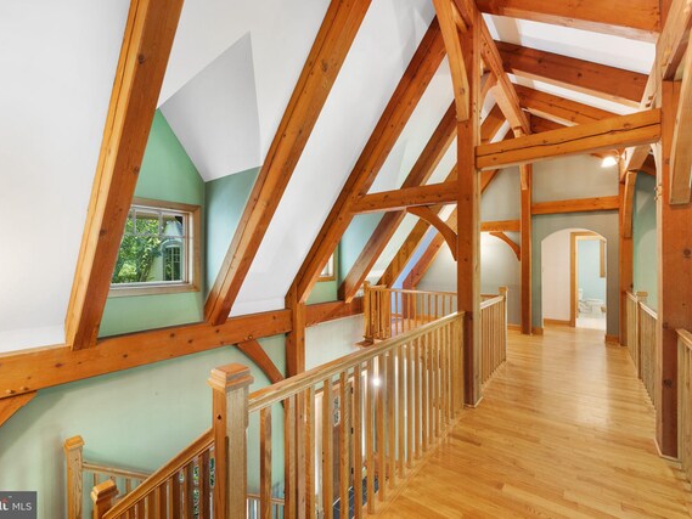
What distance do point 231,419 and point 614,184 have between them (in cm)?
669

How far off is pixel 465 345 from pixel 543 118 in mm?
4743

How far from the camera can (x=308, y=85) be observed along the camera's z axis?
2463 millimetres

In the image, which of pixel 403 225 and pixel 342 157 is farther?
pixel 403 225

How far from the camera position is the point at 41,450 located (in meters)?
2.48

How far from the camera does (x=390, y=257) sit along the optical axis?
6321 millimetres

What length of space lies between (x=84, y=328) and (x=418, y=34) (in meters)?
4.10

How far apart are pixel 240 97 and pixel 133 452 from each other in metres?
3.25

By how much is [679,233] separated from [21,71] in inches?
149

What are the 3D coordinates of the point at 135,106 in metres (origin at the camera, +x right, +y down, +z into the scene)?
(-1.10, -0.80, 1.70)

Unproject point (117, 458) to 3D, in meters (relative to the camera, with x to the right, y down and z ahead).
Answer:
(-2.04, 1.78, 2.89)

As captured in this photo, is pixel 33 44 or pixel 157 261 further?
pixel 157 261

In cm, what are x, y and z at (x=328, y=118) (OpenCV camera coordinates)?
(-16, -131, 305)

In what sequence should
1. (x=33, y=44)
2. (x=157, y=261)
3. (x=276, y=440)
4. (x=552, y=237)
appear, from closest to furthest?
1. (x=33, y=44)
2. (x=157, y=261)
3. (x=276, y=440)
4. (x=552, y=237)

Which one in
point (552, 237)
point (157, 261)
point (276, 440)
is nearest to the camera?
point (157, 261)

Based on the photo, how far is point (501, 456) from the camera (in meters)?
2.30

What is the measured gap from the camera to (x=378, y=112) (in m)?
3.65

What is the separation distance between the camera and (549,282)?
23.6 ft

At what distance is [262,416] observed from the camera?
1.25 m

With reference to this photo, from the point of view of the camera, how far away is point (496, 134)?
6167mm

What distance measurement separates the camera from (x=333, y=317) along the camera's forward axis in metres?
5.36

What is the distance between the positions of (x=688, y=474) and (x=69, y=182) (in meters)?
4.16

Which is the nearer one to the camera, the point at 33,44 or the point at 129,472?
the point at 33,44
